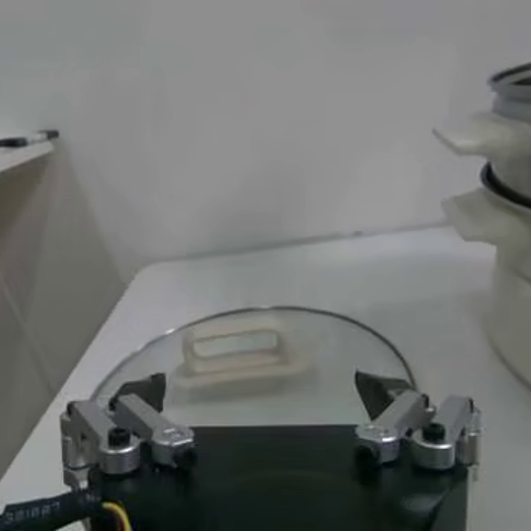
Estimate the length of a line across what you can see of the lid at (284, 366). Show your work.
Real span ≈ 27.7 cm
Edge pixels: (119, 366), (407, 366)
Apparent span = 407 - 119 = 288 px
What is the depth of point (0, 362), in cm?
86.8
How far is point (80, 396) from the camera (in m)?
0.457
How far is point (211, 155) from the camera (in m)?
0.680
